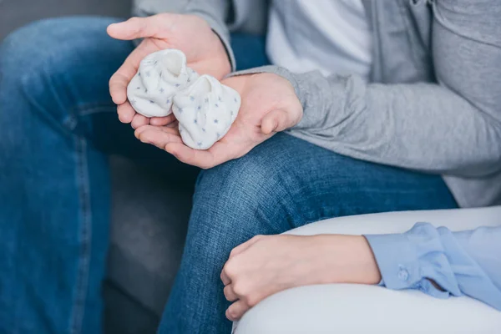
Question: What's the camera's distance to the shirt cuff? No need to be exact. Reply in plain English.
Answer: It's roughly 3 feet from the lens.

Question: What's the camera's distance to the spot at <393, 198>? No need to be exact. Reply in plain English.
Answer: It's roughly 4 feet from the lens.

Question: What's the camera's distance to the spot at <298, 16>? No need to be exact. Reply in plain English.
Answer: It's roughly 5 feet from the lens.

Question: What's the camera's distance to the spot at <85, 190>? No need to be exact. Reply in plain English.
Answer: It's roughly 5 feet from the lens.

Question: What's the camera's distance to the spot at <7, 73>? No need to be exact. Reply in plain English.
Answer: It's roughly 5 feet from the lens.

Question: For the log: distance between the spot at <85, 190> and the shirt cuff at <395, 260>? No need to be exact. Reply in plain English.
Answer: Around 2 feet, point to point.

